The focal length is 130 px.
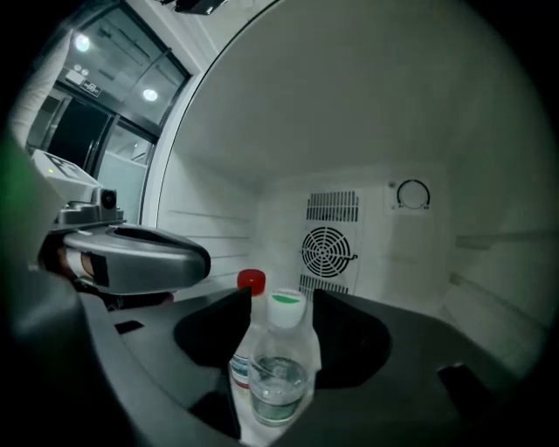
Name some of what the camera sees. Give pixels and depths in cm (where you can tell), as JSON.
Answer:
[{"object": "red-capped bottle", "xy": [249, 284]}, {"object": "clear green-capped bottle", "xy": [277, 358]}, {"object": "round fan grille", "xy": [327, 251], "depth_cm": 19.7}]

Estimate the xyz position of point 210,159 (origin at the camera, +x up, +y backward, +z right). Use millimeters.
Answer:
(114, -195, -123)

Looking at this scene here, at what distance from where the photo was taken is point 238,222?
0.920 ft

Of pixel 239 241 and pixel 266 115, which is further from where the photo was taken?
pixel 239 241

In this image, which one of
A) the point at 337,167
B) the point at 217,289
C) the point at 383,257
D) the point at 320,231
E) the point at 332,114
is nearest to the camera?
the point at 332,114

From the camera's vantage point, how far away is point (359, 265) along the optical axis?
0.168m

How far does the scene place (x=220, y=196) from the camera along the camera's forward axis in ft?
0.799

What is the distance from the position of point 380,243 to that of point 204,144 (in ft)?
0.933

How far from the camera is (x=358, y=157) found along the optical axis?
14.4 cm

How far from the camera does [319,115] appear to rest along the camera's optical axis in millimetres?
99

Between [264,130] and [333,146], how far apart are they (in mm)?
82

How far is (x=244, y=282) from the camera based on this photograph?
0.136m

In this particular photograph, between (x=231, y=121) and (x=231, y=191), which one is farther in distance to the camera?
(x=231, y=191)

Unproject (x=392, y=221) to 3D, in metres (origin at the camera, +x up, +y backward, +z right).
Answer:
(0.006, -0.146, 0.149)

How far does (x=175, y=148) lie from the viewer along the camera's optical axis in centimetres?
16.4

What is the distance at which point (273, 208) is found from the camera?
28.7 centimetres

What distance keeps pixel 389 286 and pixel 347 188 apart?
6.18 inches

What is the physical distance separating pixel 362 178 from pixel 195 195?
27.7 centimetres
